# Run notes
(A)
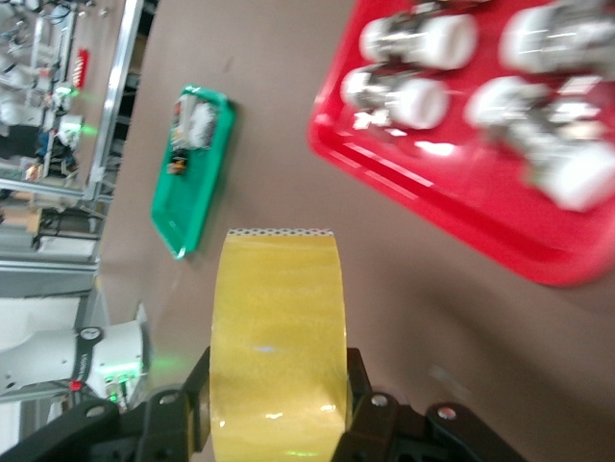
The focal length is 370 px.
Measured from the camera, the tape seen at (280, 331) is 135 mm away.
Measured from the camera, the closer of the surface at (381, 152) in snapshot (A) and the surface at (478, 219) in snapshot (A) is the surface at (478, 219) in snapshot (A).
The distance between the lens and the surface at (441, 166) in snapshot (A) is 340 mm.
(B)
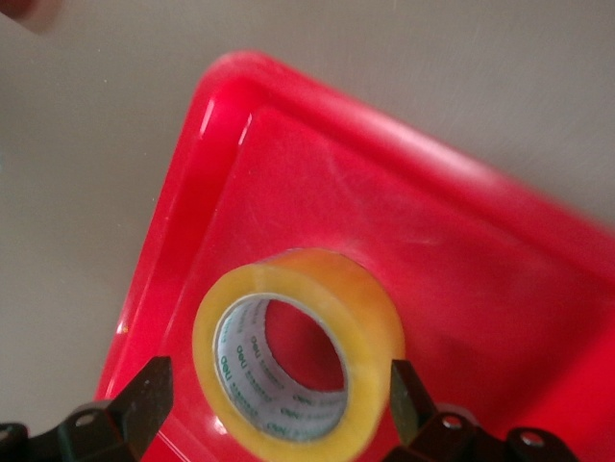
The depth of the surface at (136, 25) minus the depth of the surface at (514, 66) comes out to 99 mm.
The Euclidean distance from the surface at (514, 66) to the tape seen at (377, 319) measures 129 mm.
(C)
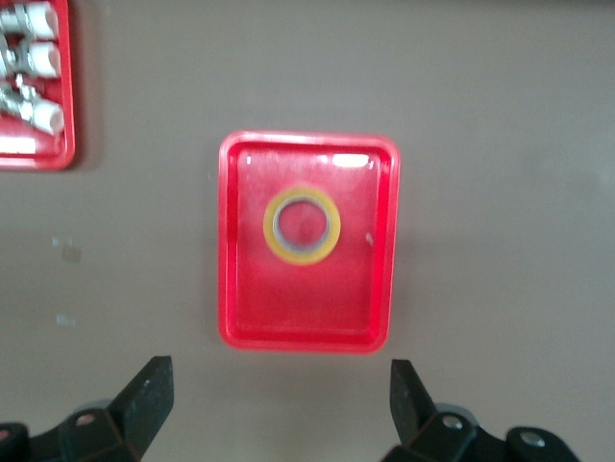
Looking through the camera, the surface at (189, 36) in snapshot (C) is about 549 mm away.
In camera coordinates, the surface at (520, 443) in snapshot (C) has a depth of 95 mm.
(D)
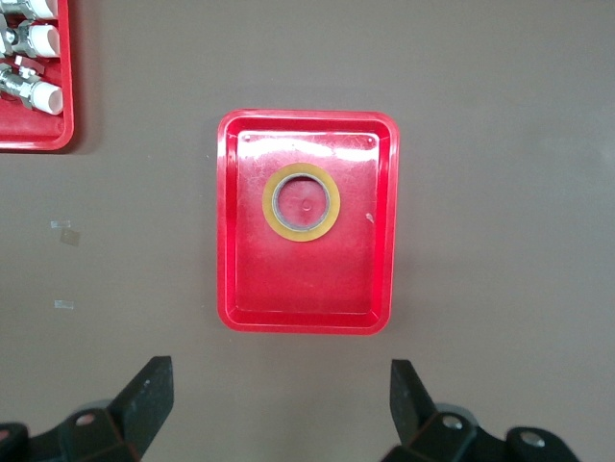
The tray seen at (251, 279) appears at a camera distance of 594 mm.
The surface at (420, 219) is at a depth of 581 mm.
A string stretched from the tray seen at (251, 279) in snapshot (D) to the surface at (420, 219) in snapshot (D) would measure 283 mm.
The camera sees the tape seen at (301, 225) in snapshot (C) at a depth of 584 mm.
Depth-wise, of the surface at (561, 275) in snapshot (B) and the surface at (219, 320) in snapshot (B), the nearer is the surface at (561, 275) in snapshot (B).
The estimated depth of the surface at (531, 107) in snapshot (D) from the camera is 560 mm.
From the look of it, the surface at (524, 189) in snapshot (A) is 278 mm from the camera.
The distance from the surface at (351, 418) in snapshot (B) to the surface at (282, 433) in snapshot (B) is 51 mm.
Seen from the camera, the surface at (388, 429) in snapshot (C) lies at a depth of 630 mm.
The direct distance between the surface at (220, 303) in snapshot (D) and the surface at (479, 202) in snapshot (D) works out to 429 mm.
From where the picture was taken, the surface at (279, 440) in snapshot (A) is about 129 mm away.
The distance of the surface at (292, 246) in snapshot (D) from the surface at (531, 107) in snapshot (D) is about 423 mm.
